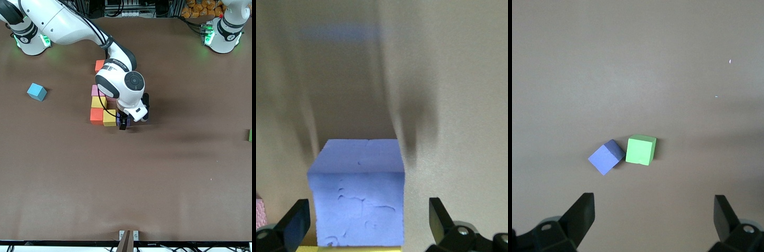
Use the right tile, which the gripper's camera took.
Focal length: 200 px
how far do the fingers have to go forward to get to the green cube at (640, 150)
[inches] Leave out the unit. 13.2
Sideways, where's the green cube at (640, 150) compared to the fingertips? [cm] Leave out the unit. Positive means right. -5.5
